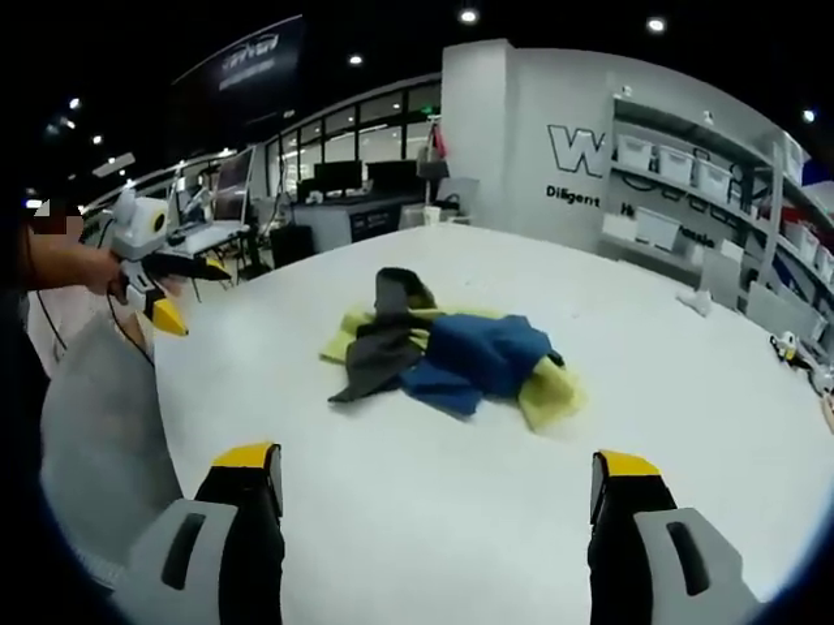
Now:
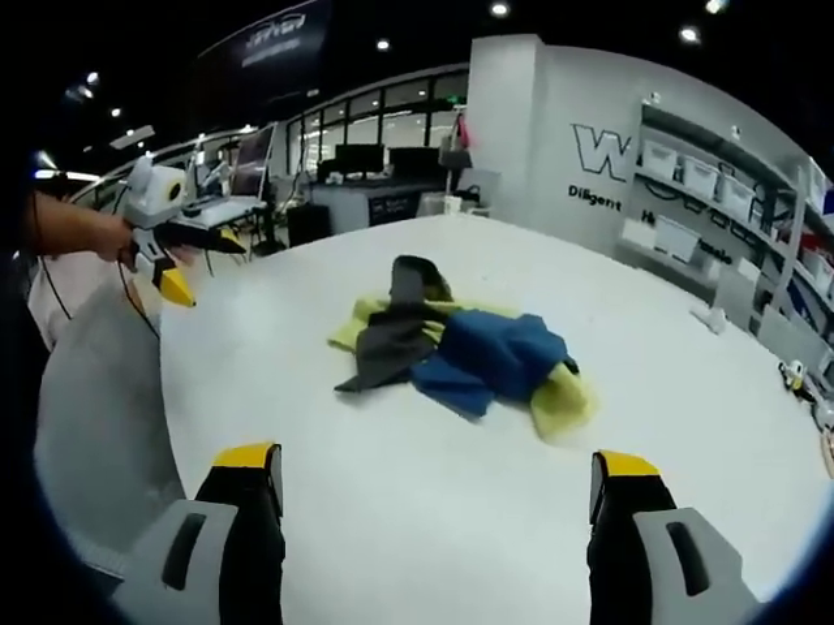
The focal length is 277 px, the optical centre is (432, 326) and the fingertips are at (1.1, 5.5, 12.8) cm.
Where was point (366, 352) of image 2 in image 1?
[356, 362]
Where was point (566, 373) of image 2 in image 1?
[551, 366]
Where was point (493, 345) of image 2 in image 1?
[478, 346]
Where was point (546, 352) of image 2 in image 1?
[531, 348]
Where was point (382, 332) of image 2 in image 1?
[370, 343]
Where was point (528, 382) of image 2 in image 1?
[514, 378]
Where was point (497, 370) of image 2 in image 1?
[483, 369]
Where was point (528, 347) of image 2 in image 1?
[512, 345]
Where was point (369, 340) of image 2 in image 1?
[358, 351]
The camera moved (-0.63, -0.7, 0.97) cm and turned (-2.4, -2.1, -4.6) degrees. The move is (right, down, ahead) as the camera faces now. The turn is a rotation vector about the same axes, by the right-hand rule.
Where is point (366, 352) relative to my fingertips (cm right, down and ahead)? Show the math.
In image 1: (356, 362)
Lens distortion: small
Corrected for the turn = (356, 362) rotated by (2.4, 2.1, 4.6) degrees = (365, 344)
Shift in y = 344 - 352 = -8 px, too small to triangulate
Estimated depth ≈ 30.9 cm
Right of the camera ≈ -7.5 cm
Down from the camera ≈ 3.0 cm
Offset = (right, down, depth) - fingertips = (-7.5, 3.0, 30.9) - (1.1, 5.5, 12.8) = (-8.6, -2.5, 18.1) cm
If I closed now, would that point be between the fingertips? no
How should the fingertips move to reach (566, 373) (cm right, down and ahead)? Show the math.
In image 1: (551, 366)
Lens distortion: small
Corrected for the turn = (551, 366) rotated by (2.4, 2.1, 4.6) degrees = (559, 365)
Shift in y = 365 - 373 = -8 px, too small to triangulate
Estimated depth ≈ 24.2 cm
Right of the camera ≈ 12.9 cm
Down from the camera ≈ 4.5 cm
Offset = (right, down, depth) - fingertips = (12.9, 4.5, 24.2) - (1.1, 5.5, 12.8) = (11.8, -1.0, 11.4) cm
If I closed now, would that point be between the fingertips? no
